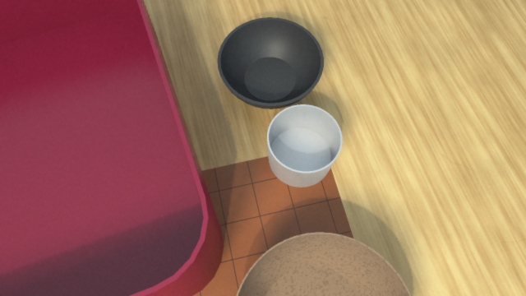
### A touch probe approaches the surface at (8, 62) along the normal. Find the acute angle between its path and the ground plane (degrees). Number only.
90

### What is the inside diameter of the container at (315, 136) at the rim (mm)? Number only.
60

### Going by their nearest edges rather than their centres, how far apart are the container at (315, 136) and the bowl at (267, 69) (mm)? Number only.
8

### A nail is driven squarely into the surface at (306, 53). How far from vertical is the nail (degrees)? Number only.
61

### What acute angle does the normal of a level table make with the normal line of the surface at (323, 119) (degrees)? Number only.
88

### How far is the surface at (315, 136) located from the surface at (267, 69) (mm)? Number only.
89

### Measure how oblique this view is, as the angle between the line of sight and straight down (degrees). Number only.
23

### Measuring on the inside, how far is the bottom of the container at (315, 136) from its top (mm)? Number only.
40

